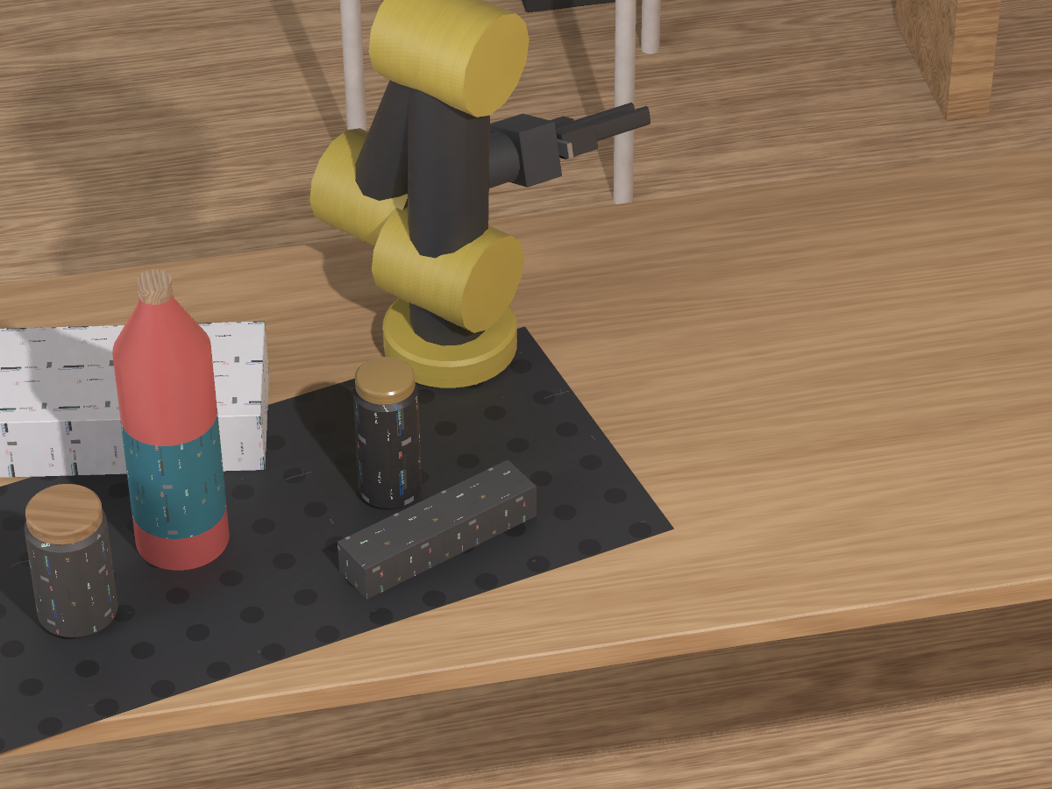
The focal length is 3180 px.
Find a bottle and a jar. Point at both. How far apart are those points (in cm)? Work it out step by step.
Bottle: at (170, 430), depth ~ 284.7 cm
Jar: at (387, 432), depth ~ 295.0 cm
Gap in the image plane ~ 19.0 cm
Depth gap = 295.0 - 284.7 = 10.3 cm
Total distance = sqrt(gap in the image plane**2 + depth gap**2) = sqrt(19.0**2 + 10.3**2) = 21.6 cm
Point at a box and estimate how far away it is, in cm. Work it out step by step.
Location: (437, 529)
Opposite edges: (343, 574), (531, 483)
Span in pixels = sqrt((531 - 343)**2 + (574 - 483)**2) = 209 px
Real span ~ 19.9 cm
Distance = focal length * real span / span in pixels = 3180 * 19.9 / 209 = 302.8 cm
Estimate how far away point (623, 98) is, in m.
4.391
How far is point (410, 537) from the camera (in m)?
2.932
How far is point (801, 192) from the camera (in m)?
3.391
